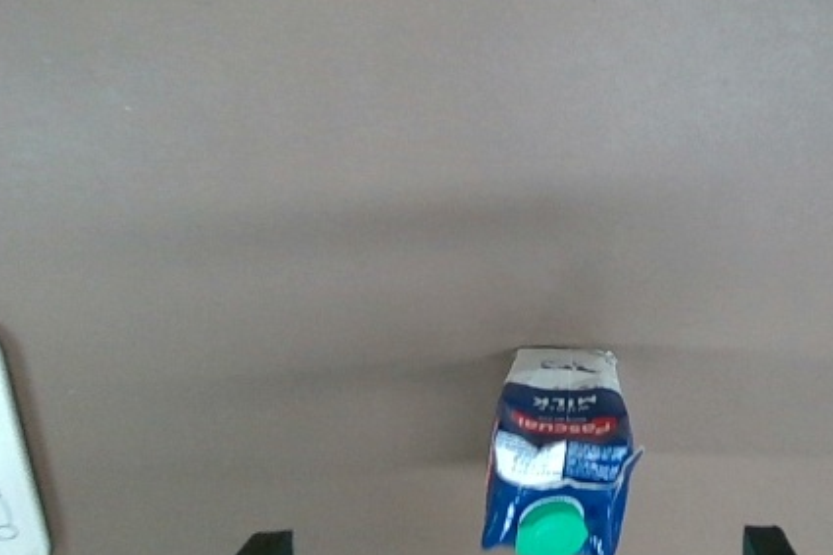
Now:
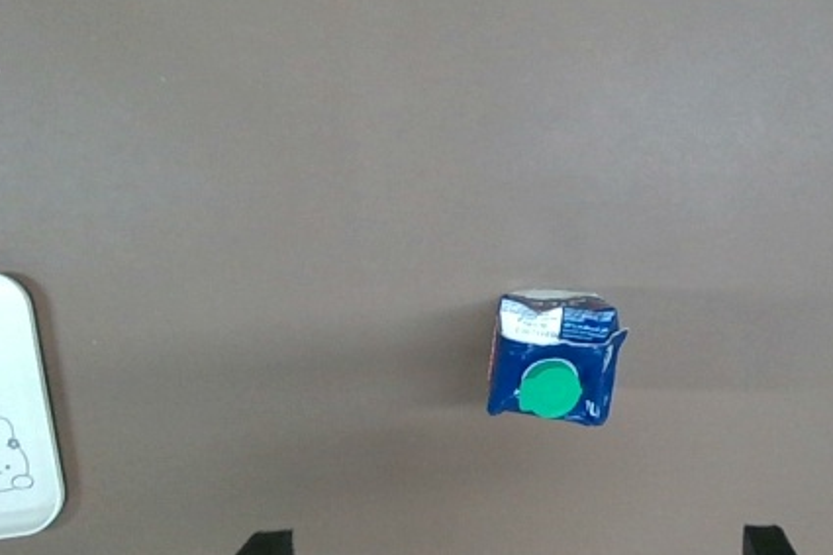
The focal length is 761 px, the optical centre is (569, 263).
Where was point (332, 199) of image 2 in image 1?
[318, 243]
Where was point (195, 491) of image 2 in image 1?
[185, 544]
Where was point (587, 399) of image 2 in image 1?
[594, 536]
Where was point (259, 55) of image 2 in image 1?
[232, 81]
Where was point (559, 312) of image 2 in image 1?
[562, 448]
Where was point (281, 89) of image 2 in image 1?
[258, 119]
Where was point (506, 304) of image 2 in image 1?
[501, 436]
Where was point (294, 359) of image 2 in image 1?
[284, 414]
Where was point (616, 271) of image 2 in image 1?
[635, 328]
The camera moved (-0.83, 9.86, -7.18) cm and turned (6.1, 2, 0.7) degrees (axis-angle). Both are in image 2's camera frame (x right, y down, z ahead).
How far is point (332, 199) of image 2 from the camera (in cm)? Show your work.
Same point in image 1: (318, 243)
Lens distortion: small
Without the rotation = (318, 243) rotated by (-6.1, -2, -0.7) degrees = (288, 328)
Disparity in y = 328 − 199 = 129 px
Pixels from centre = 328 − 263 = 65 px
Depth = (focal length × move down − pixels from centre × move ahead) / disparity = (761 × 9.86 − 65 × (-7.18)) / 129 = (7503.46 − (-466.7)) / 129 = 7970.16 / 129 = 61.8 cm
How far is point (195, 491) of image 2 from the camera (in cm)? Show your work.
Same point in image 1: (185, 544)
Lens distortion: small
Without the rotation = (185, 544) rotated by (-6.1, -2, -0.7) degrees = (136, 652)
Disparity in y = 652 − 491 = 161 px
Pixels from centre = 652 − 263 = 389 px
Depth = (focal length × move down − pixels from centre × move ahead) / disparity = (761 × 9.86 − 389 × (-7.18)) / 161 = (7503.46 − (-2793.02)) / 161 = 10296.48 / 161 = 64.0 cm
